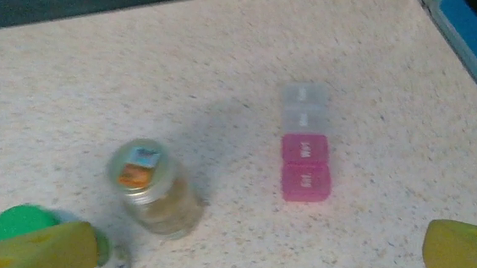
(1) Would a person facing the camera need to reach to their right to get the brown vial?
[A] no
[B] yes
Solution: [B] yes
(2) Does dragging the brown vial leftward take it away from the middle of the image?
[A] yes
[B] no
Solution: [A] yes
